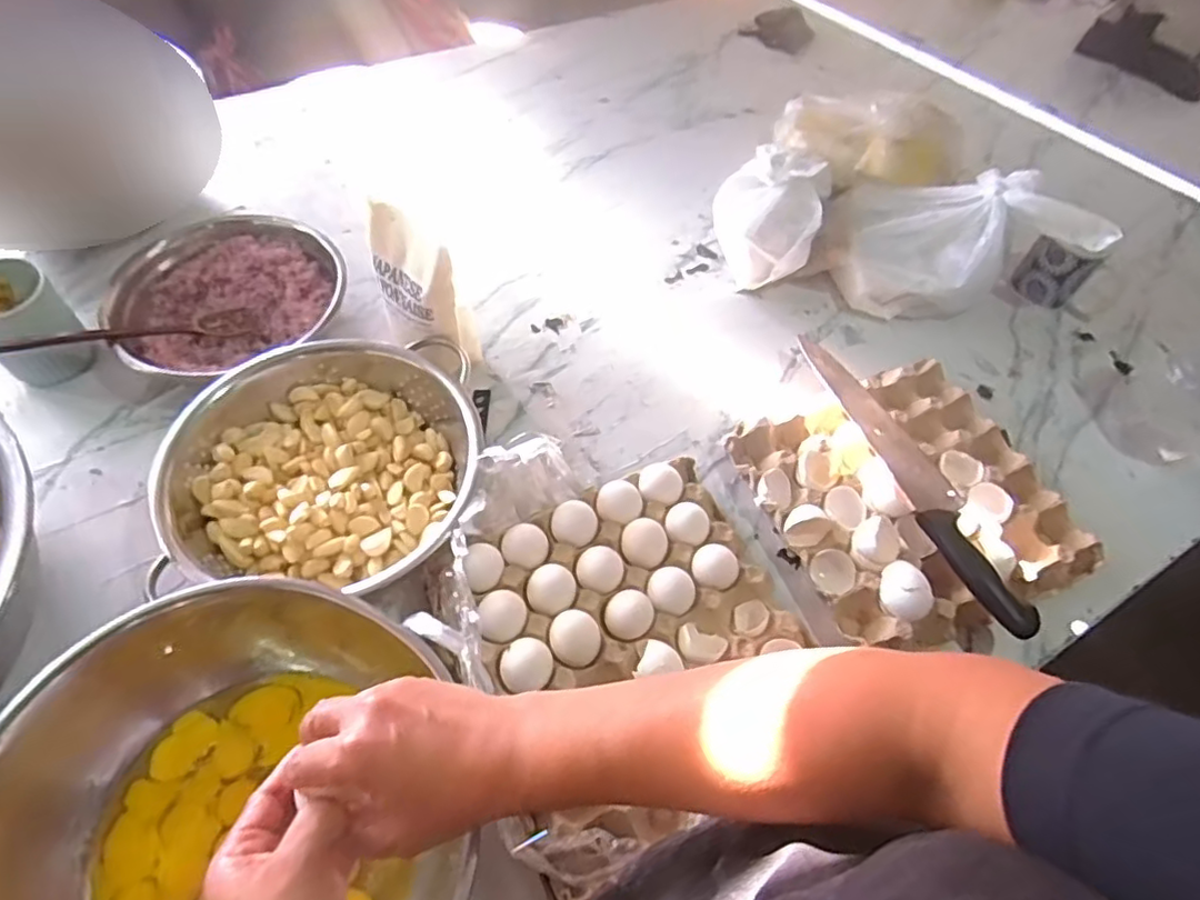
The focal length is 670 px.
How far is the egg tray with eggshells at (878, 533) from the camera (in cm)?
66.3
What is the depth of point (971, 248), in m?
0.723
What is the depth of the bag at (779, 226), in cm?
84.0
